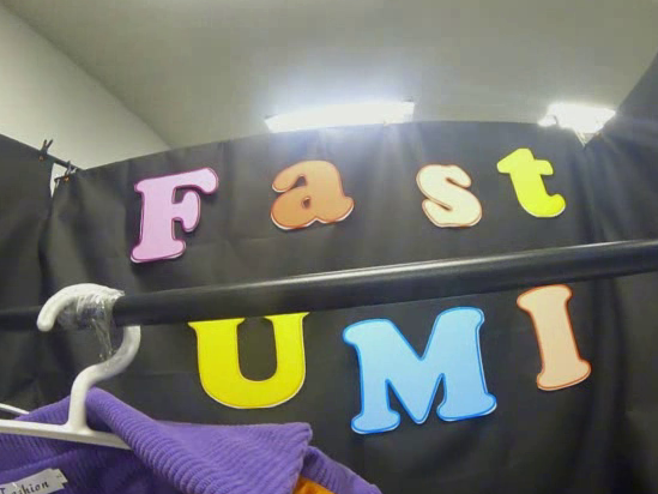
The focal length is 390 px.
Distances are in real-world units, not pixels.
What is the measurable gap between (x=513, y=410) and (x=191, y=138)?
9.924 ft

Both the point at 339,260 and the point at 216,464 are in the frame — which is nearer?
the point at 216,464

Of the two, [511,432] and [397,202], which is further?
[397,202]

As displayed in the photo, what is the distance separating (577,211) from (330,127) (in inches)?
34.02

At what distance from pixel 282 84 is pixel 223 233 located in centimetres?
185.6

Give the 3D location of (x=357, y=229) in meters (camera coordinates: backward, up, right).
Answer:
(-1.060, 0.055, 0.080)

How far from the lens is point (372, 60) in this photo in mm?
2257

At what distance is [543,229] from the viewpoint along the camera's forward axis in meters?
1.043

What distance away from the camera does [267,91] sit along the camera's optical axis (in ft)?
8.258

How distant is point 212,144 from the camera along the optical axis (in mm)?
1223

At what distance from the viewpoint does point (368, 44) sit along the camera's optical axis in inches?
82.61

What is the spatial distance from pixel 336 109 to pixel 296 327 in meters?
2.363

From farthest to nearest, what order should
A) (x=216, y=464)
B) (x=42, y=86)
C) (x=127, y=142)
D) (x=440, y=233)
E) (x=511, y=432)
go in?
(x=127, y=142) → (x=42, y=86) → (x=440, y=233) → (x=511, y=432) → (x=216, y=464)

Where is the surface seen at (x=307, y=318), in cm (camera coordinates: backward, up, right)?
(-96.5, -20.7, -5.3)

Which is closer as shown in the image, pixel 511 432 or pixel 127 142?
pixel 511 432

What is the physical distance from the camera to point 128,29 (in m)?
1.599

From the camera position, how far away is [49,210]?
111.9 cm

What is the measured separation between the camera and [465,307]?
944 millimetres

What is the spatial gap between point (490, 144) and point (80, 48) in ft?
7.112

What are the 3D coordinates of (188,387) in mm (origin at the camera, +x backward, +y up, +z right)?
(-888, -415, -362)

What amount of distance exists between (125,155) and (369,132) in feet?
5.438

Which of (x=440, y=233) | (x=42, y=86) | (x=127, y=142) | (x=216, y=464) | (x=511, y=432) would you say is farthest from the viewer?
(x=127, y=142)

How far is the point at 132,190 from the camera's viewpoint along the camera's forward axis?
1.157 metres
